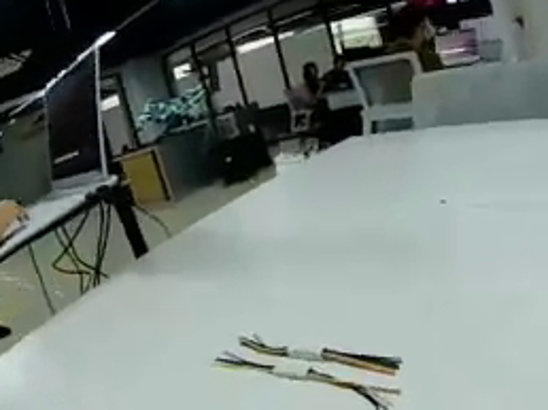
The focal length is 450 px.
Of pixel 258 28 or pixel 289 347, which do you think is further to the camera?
pixel 258 28

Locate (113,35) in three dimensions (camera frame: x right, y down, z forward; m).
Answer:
(-2.343, -2.460, 5.857)

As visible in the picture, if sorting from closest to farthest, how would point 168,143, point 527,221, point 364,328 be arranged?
point 364,328 < point 527,221 < point 168,143

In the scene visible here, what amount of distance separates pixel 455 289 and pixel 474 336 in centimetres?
7.9

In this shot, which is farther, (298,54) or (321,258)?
(298,54)

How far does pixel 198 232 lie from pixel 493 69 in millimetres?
874

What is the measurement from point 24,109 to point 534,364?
661.8 centimetres

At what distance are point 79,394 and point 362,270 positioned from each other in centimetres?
34.0

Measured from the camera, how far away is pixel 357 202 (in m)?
0.73

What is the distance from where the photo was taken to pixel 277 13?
18.553ft

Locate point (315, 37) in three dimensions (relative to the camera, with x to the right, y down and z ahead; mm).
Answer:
(476, -2197, 5566)

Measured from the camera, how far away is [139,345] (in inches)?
18.91

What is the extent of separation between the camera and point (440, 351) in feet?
1.03

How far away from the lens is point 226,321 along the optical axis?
1.544 ft

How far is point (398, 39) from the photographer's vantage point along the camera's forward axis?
2.49m

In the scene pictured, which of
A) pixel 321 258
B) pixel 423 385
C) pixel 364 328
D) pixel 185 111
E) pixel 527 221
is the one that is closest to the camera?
pixel 423 385

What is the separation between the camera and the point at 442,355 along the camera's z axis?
30.8cm

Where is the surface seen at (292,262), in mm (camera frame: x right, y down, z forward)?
(23, 73, 571)

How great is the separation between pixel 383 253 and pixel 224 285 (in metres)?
0.21

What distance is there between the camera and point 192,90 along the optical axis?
6208 millimetres

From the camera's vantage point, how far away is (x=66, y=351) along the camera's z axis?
20.74 inches

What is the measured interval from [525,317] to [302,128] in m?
5.13
